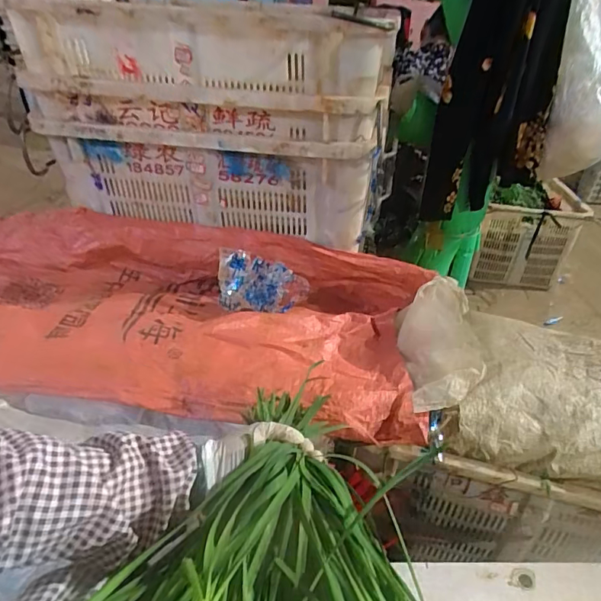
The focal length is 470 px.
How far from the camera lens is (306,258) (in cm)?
97.6

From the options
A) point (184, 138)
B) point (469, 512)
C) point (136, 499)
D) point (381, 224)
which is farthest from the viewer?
point (381, 224)

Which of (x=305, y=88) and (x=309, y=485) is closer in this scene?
(x=309, y=485)

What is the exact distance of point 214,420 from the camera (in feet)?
2.26

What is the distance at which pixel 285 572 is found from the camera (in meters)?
0.39

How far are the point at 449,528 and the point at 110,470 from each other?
619 millimetres

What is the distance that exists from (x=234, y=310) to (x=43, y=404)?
317mm

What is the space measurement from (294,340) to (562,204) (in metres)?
2.15

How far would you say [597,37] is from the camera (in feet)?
3.35

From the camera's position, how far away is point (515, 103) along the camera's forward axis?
3.358ft

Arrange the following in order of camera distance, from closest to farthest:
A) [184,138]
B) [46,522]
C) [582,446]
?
[46,522] < [582,446] < [184,138]

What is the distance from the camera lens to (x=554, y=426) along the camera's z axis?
2.319ft

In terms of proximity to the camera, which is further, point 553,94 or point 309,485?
point 553,94

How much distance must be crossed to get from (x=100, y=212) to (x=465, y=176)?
0.85m

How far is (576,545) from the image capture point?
73.6 cm

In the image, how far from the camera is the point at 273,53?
2.661 feet

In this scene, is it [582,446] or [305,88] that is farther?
[305,88]

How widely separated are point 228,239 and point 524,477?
27.21 inches

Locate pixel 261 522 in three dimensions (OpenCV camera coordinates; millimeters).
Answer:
(-32, 191, 399)

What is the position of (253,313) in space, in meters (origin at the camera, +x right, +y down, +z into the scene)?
(-0.082, 0.025, 0.856)

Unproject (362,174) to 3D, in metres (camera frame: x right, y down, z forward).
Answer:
(0.123, -0.243, 0.910)

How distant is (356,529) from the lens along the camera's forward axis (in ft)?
1.35

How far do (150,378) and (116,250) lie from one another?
1.200 ft
